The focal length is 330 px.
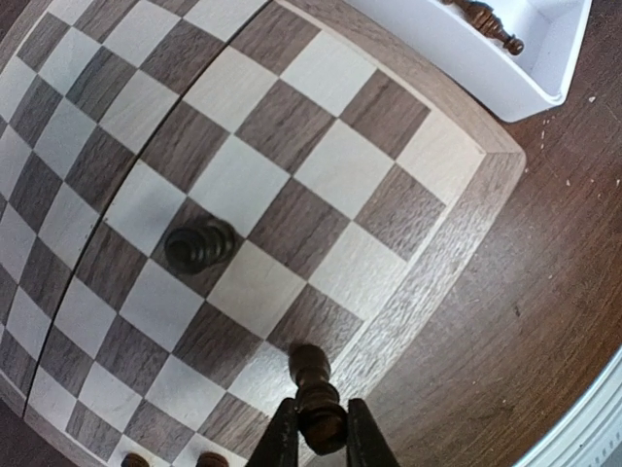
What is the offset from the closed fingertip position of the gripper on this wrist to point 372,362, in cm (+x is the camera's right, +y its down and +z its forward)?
(2.2, 0.0, 4.4)

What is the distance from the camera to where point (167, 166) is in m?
0.12

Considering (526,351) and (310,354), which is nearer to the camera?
(310,354)

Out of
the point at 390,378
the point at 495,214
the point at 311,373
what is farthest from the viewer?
the point at 390,378

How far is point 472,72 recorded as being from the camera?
0.14 m

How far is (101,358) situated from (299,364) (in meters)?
0.10

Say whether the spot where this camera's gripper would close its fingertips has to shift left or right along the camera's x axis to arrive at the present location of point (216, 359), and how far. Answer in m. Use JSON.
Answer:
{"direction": "left", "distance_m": 0.045}

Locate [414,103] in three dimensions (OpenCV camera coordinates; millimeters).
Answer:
(41, -60, 130)

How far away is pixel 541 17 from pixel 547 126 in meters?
0.09

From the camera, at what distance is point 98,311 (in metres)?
0.12

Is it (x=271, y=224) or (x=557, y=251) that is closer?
(x=271, y=224)

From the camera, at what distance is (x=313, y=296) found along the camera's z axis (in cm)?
13.2

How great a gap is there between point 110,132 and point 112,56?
39 millimetres

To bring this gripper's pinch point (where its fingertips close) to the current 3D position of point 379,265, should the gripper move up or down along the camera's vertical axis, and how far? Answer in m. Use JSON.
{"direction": "up", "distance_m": 0.044}

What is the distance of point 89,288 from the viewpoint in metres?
0.12

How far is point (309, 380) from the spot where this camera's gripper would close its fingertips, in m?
0.01

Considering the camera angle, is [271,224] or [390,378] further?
[390,378]

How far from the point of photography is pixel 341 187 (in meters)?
0.13

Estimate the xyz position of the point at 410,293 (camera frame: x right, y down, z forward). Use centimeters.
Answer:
(3.9, 2.2, 13.6)

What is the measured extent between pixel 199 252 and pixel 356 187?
0.232ft

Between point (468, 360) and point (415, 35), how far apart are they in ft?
0.58

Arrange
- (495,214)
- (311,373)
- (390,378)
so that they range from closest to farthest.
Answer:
(311,373) → (495,214) → (390,378)

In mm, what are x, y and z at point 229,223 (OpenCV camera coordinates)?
(-35, -8, 126)

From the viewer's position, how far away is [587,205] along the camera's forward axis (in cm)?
17.0

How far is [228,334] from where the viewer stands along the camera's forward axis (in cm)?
12.9

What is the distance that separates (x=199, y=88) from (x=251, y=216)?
0.195ft

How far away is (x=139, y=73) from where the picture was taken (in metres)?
0.12
